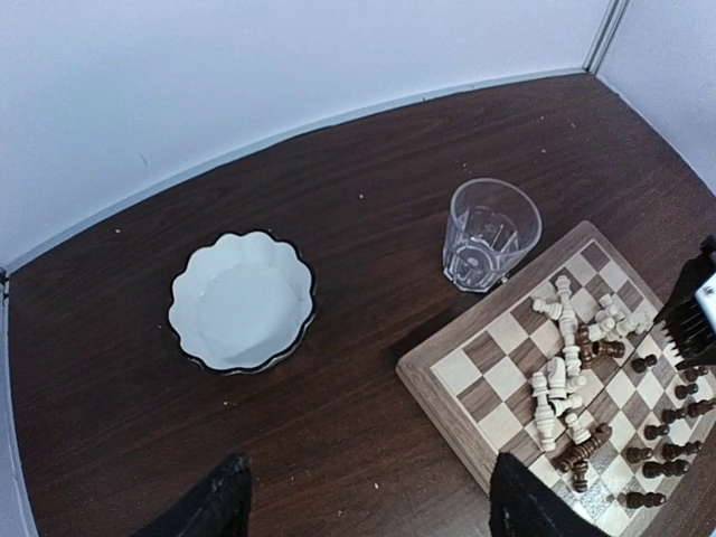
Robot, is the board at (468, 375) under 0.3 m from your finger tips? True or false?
true
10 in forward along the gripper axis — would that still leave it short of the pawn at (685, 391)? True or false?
false
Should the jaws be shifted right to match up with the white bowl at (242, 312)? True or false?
false
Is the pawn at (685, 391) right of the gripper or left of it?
right
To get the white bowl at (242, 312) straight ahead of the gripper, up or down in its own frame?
down
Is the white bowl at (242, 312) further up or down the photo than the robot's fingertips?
up
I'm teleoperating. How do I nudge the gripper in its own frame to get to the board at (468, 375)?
right 0.083 m / down 0.116 m / forward 0.186 m
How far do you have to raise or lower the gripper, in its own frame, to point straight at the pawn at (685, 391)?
down 0.136 m
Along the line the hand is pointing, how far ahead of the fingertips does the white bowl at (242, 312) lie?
about 0.239 m
